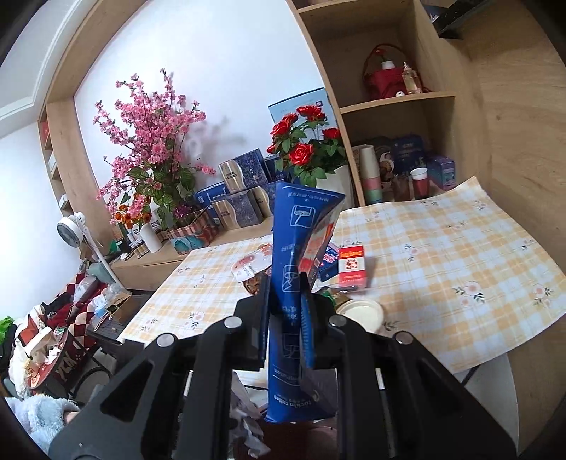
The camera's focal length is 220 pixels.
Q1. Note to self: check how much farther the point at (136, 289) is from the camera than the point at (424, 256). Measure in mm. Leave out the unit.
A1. 1019

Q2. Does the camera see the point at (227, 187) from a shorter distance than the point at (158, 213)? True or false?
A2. true

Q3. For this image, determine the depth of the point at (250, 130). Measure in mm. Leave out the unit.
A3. 1043

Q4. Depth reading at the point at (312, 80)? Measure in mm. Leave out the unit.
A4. 850

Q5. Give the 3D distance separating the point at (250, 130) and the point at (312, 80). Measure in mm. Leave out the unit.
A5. 407

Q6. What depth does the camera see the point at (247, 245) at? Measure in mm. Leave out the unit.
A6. 797

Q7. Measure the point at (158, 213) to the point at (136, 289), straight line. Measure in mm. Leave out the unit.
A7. 753

